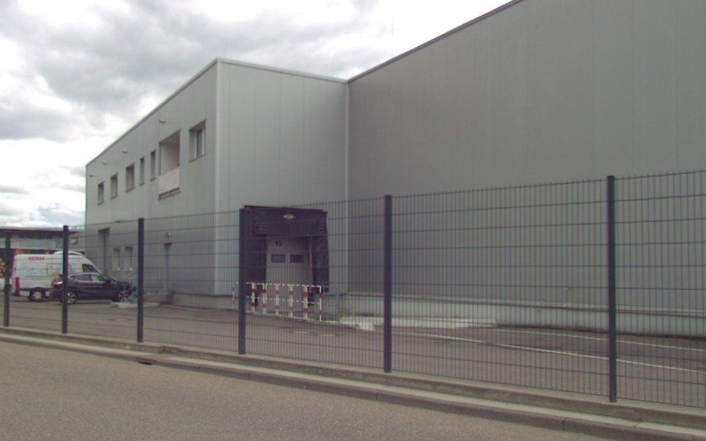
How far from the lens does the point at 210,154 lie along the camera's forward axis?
25278mm

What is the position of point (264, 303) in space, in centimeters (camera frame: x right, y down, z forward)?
(-312, 283, 2229)

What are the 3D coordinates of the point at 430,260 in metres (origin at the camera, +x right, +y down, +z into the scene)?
(2.69, 1.41, 23.17)

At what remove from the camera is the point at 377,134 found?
85.2 feet

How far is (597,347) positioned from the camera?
13.9m

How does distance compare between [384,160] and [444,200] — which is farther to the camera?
[384,160]

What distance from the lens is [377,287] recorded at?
2567 cm

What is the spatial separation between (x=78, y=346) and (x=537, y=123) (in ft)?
46.1

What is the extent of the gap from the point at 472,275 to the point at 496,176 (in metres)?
3.16

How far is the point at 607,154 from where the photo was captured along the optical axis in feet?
57.4

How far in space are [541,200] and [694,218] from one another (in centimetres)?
431

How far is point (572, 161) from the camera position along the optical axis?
18377 mm

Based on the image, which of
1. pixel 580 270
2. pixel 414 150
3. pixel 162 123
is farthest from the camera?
pixel 162 123

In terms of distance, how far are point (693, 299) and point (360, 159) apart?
14630 mm

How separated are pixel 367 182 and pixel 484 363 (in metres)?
17.1

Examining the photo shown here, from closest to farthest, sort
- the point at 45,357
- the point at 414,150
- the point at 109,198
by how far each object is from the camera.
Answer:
the point at 45,357
the point at 414,150
the point at 109,198

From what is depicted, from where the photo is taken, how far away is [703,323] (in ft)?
49.3

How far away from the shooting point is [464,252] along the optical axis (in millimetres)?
21639

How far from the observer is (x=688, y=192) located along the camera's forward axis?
51.4 ft

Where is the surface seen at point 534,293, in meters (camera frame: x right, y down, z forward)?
(5.18, 2.08, 19.23)

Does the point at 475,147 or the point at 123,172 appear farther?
the point at 123,172

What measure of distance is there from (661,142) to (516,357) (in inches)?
304

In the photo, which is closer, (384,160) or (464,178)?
(464,178)
